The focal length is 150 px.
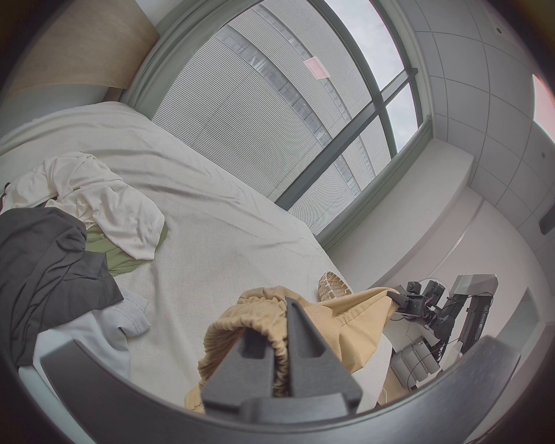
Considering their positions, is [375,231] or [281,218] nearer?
[281,218]

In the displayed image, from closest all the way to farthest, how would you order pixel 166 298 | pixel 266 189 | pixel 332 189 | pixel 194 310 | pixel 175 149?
pixel 166 298
pixel 194 310
pixel 175 149
pixel 266 189
pixel 332 189

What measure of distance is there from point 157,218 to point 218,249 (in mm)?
173

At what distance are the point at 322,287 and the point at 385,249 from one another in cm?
164.2

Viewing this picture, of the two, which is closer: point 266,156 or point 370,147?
point 266,156

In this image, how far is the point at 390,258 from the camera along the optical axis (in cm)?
158.1

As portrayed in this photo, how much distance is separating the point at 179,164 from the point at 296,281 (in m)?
0.690

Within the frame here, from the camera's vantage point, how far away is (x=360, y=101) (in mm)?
1172

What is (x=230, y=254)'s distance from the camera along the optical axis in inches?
16.10

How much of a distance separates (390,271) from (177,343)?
2.226 meters

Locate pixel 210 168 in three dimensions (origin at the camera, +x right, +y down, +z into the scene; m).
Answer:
(-0.396, -0.319, 0.811)

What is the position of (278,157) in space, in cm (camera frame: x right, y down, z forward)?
(1.0, -58.3, 127.9)

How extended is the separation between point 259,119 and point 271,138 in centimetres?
19.2

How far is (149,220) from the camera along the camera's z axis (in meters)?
0.250

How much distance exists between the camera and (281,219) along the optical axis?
3.533 feet

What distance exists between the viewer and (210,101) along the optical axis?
80.9 cm

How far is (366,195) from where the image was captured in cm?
169.7

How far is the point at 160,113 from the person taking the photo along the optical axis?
0.698 meters

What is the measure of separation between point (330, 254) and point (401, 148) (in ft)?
5.919

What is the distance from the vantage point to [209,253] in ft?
1.154

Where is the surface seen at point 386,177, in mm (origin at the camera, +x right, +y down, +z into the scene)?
(1402, -573, 1626)

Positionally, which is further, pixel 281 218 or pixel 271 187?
pixel 271 187

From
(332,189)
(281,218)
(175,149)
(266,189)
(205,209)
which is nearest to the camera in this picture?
(205,209)
